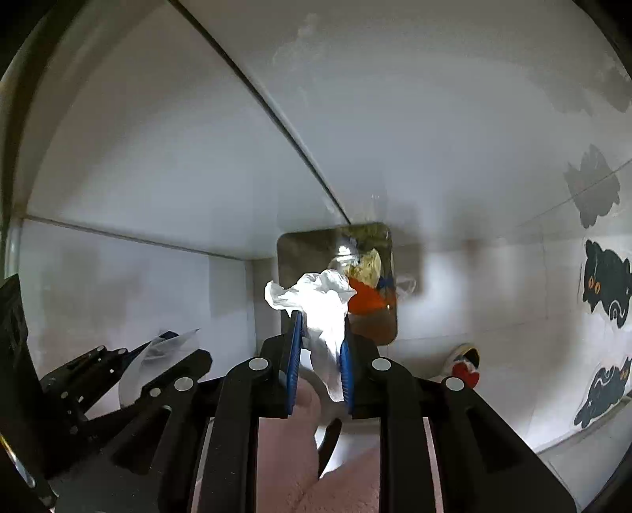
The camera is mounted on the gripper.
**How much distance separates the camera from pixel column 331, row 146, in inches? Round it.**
approx. 6 inches

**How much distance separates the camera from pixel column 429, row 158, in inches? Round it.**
approx. 7 inches

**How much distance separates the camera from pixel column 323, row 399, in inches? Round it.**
approx. 28 inches

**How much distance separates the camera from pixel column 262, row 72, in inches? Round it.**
approx. 3 inches

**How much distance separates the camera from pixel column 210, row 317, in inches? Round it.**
approx. 22 inches

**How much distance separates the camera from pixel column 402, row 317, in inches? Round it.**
approx. 26 inches

